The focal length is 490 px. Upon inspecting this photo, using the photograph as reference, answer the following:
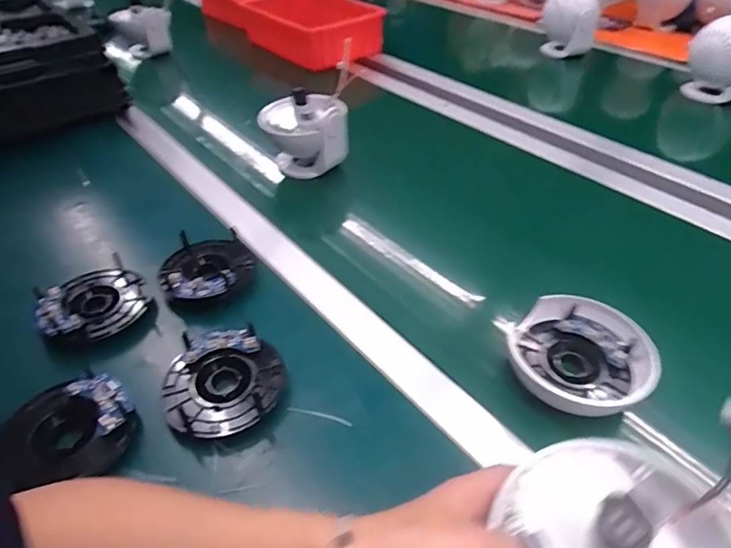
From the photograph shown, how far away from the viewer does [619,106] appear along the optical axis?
1238mm

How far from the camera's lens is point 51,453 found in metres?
0.371

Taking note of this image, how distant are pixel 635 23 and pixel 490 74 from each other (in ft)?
1.302

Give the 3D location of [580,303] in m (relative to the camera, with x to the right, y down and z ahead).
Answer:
(0.199, 0.028, 0.453)

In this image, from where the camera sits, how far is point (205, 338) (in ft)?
1.434

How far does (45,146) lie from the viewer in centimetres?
75.7

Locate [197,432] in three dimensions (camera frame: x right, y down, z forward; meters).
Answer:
(-0.132, 0.124, 0.384)

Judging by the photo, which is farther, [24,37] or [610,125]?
[610,125]

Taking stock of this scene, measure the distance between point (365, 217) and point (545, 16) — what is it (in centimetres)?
63.1

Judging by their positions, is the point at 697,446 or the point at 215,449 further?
the point at 697,446

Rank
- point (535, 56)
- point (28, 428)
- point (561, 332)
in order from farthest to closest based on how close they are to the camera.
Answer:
point (535, 56) → point (561, 332) → point (28, 428)

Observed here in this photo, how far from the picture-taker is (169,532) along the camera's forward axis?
0.260m

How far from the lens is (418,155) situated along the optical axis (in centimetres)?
74.8

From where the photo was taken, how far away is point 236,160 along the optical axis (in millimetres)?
740

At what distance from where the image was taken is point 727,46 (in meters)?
0.787

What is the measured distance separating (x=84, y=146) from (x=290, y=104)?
1.113 ft

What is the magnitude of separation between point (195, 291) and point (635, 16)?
1.283 meters

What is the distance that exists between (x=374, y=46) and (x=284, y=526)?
100.0cm

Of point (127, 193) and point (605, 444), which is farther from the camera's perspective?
point (127, 193)

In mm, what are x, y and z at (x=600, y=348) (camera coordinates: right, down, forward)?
(211, 67, 439)

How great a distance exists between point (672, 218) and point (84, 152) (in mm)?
933

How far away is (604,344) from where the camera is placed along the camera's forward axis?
1.446 feet

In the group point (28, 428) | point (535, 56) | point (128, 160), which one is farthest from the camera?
point (535, 56)
